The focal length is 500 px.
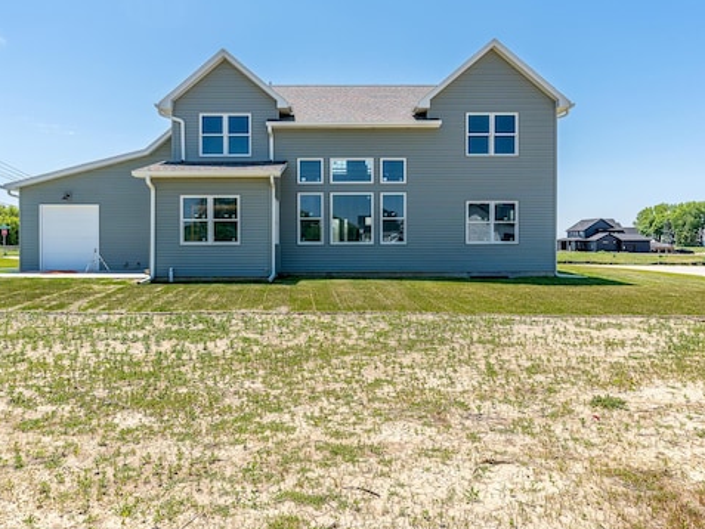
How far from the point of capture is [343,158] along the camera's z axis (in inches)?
680

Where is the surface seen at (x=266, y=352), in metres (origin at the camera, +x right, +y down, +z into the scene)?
(-1.13, 1.15, 6.54)

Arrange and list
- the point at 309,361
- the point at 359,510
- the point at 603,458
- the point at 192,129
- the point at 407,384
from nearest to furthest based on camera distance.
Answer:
the point at 359,510
the point at 603,458
the point at 407,384
the point at 309,361
the point at 192,129

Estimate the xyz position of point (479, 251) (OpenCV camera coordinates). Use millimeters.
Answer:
(4430, -463, 17692)

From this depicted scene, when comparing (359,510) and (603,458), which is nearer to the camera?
(359,510)

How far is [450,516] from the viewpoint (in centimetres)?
284

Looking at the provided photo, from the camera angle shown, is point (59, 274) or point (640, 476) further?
point (59, 274)

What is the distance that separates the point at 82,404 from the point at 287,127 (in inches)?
545

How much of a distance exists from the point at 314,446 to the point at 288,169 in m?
14.4

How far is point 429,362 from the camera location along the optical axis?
241 inches

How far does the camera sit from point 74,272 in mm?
17686

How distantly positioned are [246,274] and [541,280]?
31.4ft

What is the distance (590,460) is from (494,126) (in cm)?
1552

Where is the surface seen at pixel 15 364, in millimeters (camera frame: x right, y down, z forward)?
(-3967, 1169, 5719)

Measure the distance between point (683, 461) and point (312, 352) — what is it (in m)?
4.12

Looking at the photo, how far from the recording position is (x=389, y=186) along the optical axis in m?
17.4

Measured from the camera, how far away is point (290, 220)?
17.3 m

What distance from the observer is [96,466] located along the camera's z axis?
10.8 feet

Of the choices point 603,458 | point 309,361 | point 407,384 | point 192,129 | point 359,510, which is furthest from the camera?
point 192,129

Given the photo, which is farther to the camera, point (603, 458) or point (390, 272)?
point (390, 272)

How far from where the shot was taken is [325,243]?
17.4m

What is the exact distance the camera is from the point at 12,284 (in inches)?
536

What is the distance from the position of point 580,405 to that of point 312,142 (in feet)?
46.2
